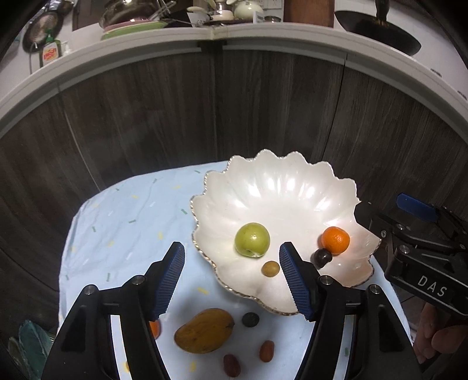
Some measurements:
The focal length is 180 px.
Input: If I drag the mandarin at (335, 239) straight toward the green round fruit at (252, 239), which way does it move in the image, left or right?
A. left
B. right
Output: A
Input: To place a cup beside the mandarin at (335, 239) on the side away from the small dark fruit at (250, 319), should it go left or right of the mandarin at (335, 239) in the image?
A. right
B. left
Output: A
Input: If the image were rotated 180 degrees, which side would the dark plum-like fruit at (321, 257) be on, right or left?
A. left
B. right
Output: A
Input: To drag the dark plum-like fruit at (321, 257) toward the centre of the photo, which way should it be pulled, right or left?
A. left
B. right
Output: A
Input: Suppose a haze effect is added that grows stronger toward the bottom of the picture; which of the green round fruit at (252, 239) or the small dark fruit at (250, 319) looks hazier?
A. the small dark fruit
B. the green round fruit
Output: A
